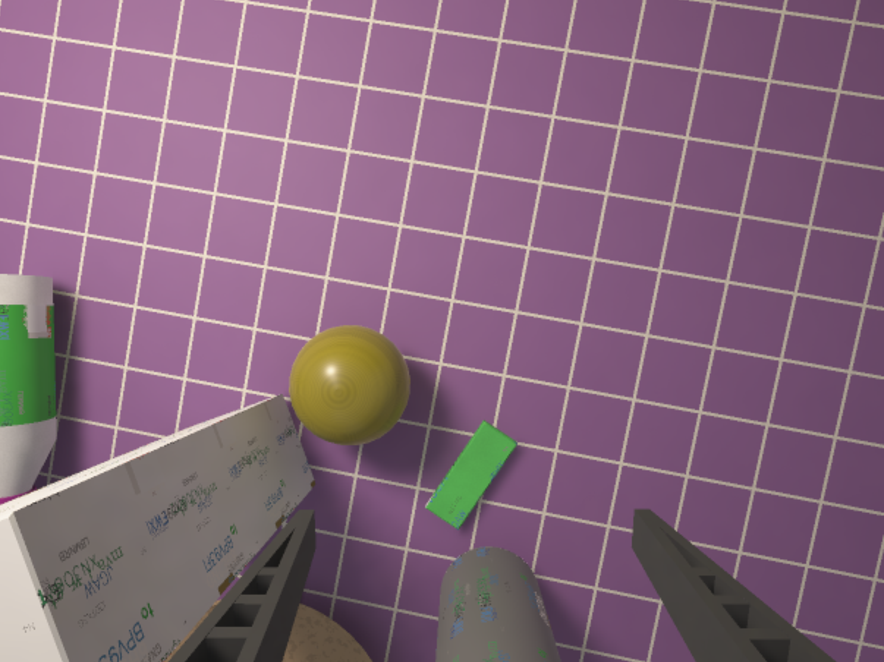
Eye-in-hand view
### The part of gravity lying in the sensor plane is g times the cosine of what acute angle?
Roughly 88 degrees.

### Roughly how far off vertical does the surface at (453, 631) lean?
Roughly 0 degrees.

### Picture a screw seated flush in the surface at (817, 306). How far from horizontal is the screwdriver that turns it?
Roughly 90 degrees.

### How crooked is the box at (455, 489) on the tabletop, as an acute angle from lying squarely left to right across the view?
Roughly 56 degrees.

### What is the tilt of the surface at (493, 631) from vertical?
Roughly 0 degrees.

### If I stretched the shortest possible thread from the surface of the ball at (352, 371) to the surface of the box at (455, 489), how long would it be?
Roughly 4.2 cm.

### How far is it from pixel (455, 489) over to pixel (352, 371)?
Roughly 9.6 cm.

